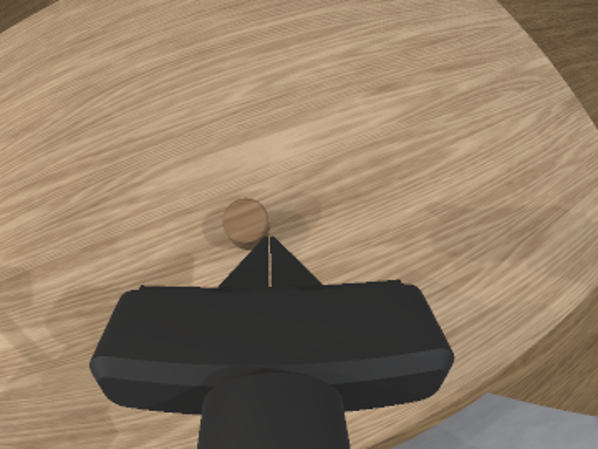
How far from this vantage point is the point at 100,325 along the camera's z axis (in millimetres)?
234

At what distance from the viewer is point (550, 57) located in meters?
1.164

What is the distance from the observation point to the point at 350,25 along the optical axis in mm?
324

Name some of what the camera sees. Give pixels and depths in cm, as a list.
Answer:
- cylinder (245, 222): 23.4 cm

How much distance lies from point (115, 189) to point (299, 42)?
0.739 feet

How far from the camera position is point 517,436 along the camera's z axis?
0.525 meters

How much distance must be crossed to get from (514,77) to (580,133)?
105mm

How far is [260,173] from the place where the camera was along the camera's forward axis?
27.3 cm

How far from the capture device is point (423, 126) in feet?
0.958

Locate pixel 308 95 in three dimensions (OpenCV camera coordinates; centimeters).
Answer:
(1.0, -11.5, 29.6)

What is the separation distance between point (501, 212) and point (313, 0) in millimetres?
294

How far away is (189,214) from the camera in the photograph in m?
0.262

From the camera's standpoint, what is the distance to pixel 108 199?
0.262m

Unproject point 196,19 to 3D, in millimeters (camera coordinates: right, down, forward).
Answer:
(-109, -223, 322)
